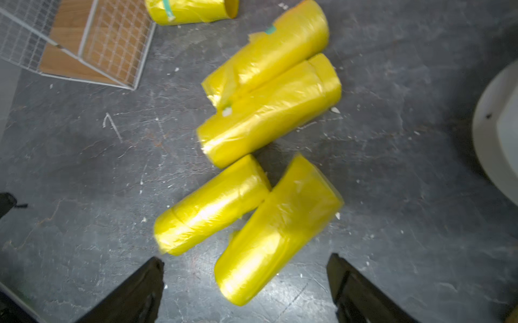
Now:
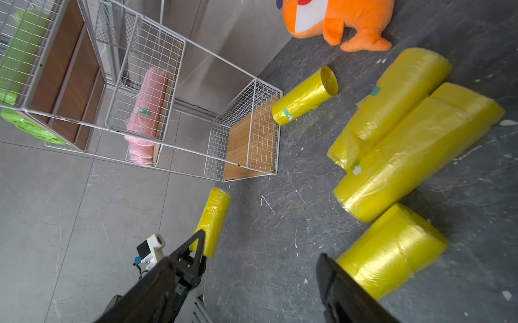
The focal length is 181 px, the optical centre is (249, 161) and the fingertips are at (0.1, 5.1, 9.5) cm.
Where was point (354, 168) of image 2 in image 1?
[225, 108]
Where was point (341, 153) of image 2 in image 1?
[217, 87]
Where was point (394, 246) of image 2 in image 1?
[235, 192]
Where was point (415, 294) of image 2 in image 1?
[237, 229]
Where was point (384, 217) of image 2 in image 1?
[236, 165]
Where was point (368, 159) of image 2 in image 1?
[241, 103]
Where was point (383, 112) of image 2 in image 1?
[269, 58]
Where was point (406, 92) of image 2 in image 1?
[293, 46]
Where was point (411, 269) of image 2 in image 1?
[241, 211]
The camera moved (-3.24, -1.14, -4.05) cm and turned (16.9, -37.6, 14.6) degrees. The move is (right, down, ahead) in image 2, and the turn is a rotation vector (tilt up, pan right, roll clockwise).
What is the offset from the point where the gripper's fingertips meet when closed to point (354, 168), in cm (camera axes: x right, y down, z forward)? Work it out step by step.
In image 1: (225, 108)
Lens distortion: small, but non-square pixels can throw off triangulation
Estimated depth ~ 21.8 cm
Right of the camera ~ 12.6 cm
Down from the camera ~ 0.7 cm
Offset = (right, down, depth) - fingertips = (12.6, 0.7, 21.8) - (0.1, 5.1, 9.5) = (12.5, -4.4, 12.3) cm
Would the fingertips close on that exact spot? no
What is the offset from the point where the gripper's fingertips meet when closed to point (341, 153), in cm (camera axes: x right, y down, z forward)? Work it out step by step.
In image 1: (217, 87)
Lens distortion: small, but non-square pixels can throw off triangulation
Estimated depth ~ 23.0 cm
Right of the camera = (x - centre x) * depth / focal length = (341 - 249) * 23.0 / 181 = 11.7 cm
Down from the camera = (y - centre y) * depth / focal length = (153 - 161) * 23.0 / 181 = -1.0 cm
Offset = (right, down, depth) - fingertips = (11.7, -1.0, 23.0) - (0.1, 5.1, 9.5) = (11.6, -6.1, 13.5) cm
Would the fingertips close on that exact spot? no
